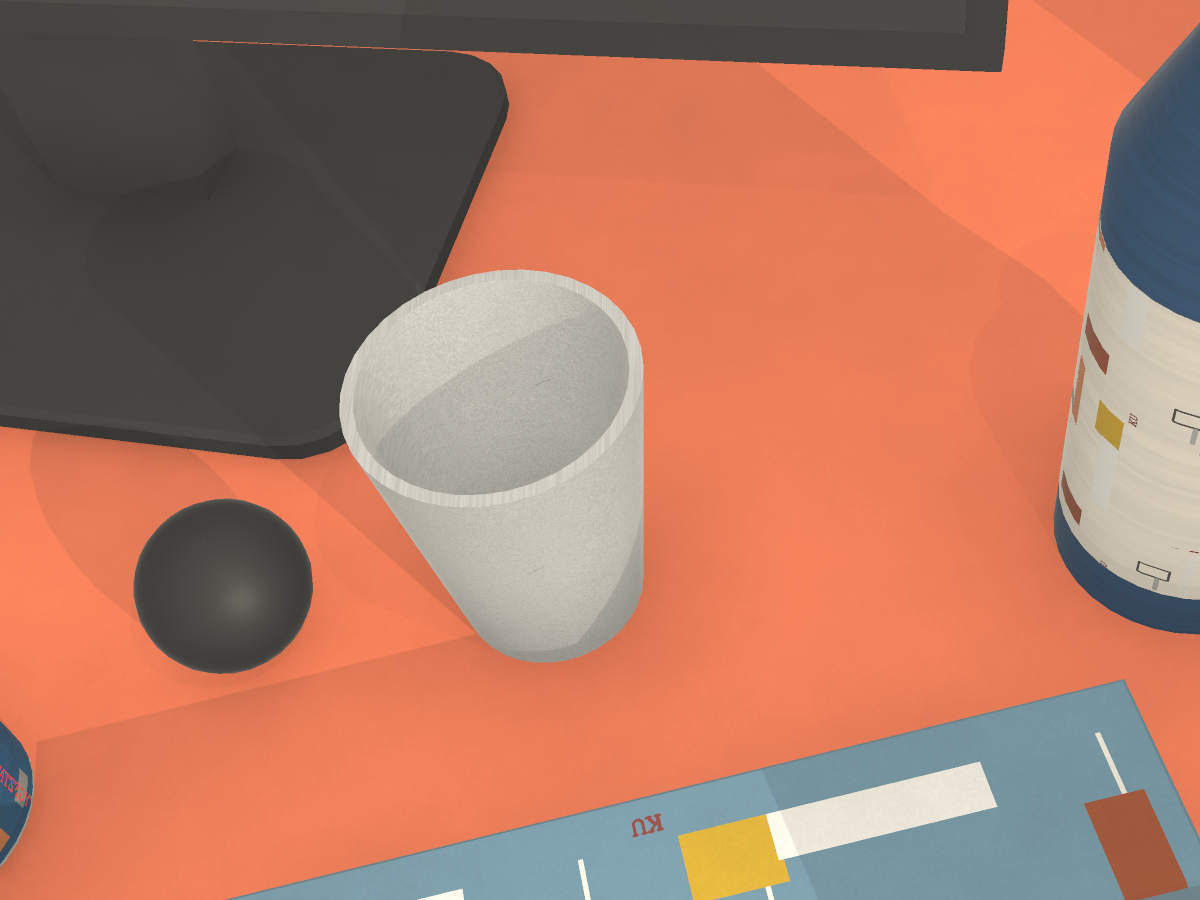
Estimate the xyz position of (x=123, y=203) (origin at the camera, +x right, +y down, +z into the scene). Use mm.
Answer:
(-153, -79, 486)

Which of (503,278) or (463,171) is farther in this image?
(463,171)

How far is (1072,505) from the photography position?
1.143ft

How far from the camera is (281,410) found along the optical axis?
42.1 centimetres

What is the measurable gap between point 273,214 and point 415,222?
0.047 metres

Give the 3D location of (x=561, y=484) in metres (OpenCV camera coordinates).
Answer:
(-0.008, 0.007, 0.303)

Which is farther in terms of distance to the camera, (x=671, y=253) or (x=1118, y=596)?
(x=671, y=253)

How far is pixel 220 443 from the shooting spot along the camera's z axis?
0.421m

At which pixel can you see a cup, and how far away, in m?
[507,423], 0.371 m

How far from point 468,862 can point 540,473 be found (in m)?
0.114

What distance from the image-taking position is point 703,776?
0.346 metres

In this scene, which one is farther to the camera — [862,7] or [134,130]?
[134,130]

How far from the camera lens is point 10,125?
52.1 centimetres

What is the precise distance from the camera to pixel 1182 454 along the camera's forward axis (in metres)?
0.302

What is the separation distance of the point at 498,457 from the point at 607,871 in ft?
0.388

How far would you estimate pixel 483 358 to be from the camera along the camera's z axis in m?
0.356

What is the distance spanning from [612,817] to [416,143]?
25.7 cm

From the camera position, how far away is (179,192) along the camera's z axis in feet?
1.580
